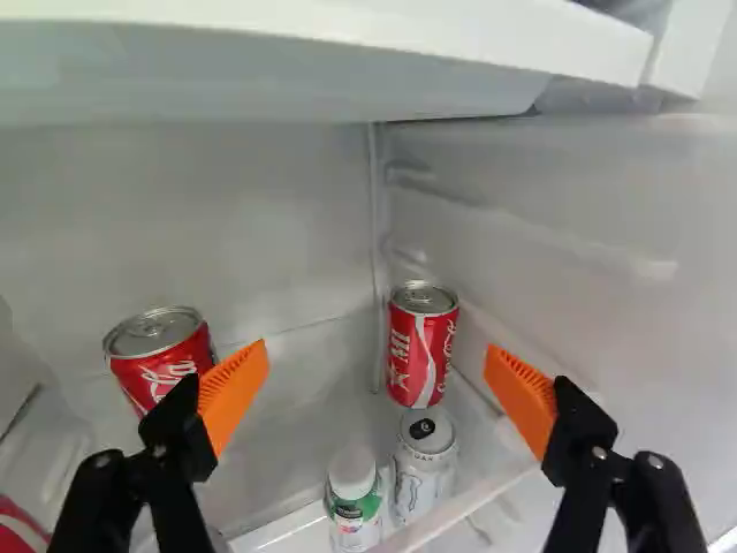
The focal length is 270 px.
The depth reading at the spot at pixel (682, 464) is 13.3 centimetres.
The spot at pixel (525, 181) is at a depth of 17.6 centimetres.
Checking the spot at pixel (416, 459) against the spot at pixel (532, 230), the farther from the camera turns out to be the spot at pixel (416, 459).
